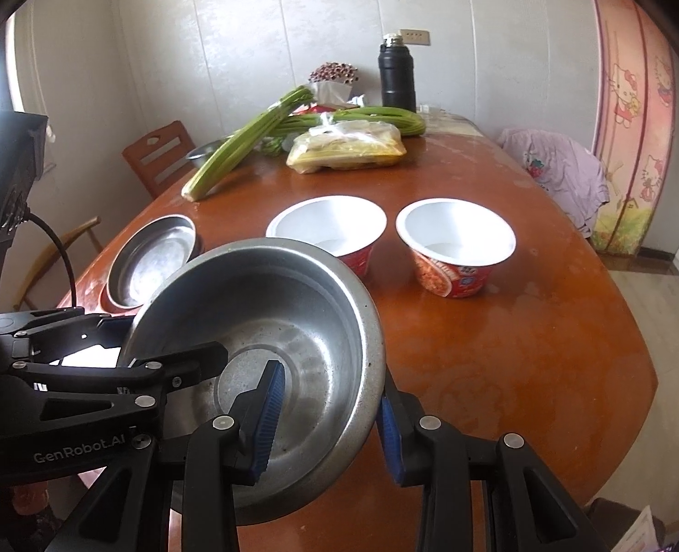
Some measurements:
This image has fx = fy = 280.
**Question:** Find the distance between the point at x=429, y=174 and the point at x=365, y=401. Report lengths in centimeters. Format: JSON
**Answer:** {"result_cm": 44.5}

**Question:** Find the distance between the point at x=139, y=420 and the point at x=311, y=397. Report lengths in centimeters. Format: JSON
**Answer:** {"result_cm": 8.8}

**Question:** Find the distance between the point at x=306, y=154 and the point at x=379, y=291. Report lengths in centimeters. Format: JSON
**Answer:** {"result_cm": 31.4}

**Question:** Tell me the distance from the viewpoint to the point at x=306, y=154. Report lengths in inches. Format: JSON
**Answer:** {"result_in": 17.9}

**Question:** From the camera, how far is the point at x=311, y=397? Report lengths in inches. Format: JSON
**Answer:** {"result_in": 5.3}

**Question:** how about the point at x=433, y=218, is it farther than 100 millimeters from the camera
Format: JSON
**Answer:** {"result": true}

